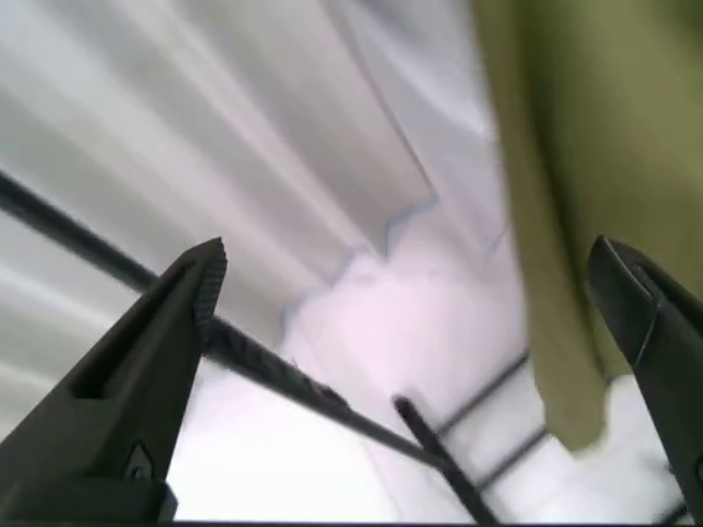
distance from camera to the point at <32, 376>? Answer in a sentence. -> The point at <32, 376> lies at roughly 1.13 m from the camera.
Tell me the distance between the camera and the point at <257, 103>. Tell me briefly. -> The point at <257, 103> sits 1.01 m from the camera.
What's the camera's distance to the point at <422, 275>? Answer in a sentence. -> From the viewpoint of this photo, the point at <422, 275> is 1.32 m away.
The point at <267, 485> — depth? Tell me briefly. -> The point at <267, 485> sits 1.20 m from the camera.
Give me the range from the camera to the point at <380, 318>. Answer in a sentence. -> Looking through the camera, the point at <380, 318> is about 1.31 m away.
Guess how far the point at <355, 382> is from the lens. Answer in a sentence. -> The distance from the camera to the point at <355, 382> comes out to 1.24 m.
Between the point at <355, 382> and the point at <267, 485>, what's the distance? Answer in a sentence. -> Measured point to point, the point at <355, 382> and the point at <267, 485> are 0.34 m apart.
